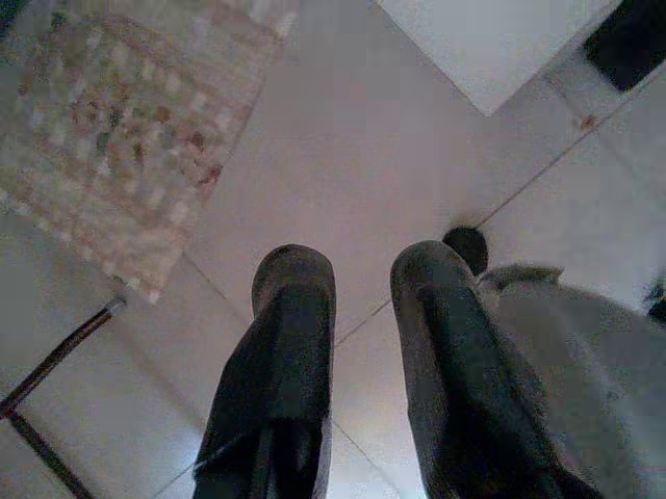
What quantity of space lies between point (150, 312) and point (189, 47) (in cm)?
45.6

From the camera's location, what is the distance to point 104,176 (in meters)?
0.738

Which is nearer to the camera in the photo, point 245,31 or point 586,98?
point 586,98

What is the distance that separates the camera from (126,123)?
71.3cm

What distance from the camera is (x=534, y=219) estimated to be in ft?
1.953

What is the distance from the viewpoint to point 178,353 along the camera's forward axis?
0.760 meters

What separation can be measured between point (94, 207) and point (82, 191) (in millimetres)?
35

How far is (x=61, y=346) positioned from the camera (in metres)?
0.707

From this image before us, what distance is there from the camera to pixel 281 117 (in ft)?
2.148

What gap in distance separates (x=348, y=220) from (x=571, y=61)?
1.218 feet

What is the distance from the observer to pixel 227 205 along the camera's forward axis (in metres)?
0.696

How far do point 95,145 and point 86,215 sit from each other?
12.7 cm

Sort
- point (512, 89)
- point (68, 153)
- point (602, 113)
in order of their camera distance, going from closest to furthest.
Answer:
point (512, 89)
point (602, 113)
point (68, 153)

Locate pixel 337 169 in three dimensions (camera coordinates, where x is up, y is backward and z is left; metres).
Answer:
(0.121, -0.645, -0.002)

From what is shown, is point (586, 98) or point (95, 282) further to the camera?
point (95, 282)

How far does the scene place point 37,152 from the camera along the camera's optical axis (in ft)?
2.492

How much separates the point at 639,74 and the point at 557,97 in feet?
0.300

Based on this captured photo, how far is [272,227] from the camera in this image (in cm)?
68.4

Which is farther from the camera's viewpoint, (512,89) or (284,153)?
(284,153)

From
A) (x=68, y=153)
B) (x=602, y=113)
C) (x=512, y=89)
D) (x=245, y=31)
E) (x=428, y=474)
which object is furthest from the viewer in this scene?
(x=68, y=153)

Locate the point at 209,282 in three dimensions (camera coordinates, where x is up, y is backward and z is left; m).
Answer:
(-0.057, -0.725, 0.217)

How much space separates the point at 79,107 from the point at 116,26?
15.1cm

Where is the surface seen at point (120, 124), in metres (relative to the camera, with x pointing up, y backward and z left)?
(0.213, -0.716, 0.367)
